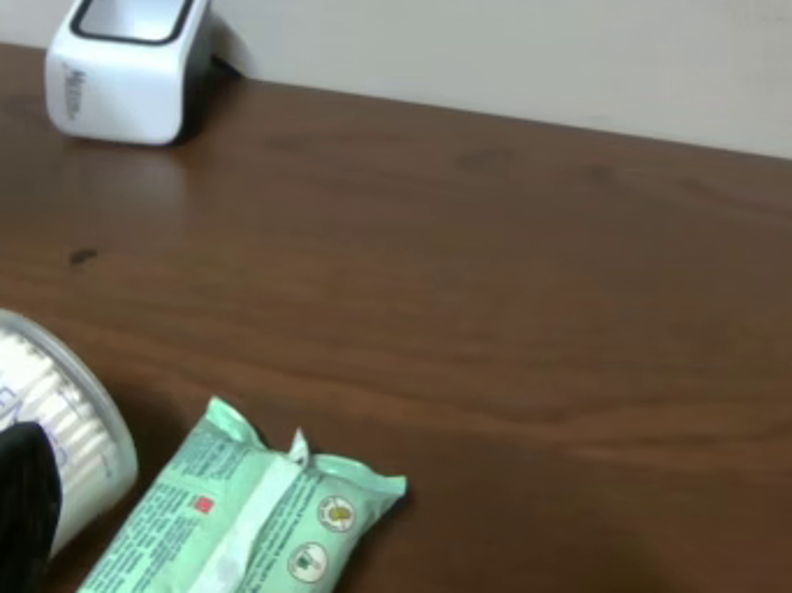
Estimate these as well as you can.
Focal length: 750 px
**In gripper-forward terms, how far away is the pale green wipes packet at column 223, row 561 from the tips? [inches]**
3.5 in

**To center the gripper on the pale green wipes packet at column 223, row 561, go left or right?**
Left

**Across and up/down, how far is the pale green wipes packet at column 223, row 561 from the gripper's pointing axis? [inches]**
Left 2.4 in / down 4.6 in

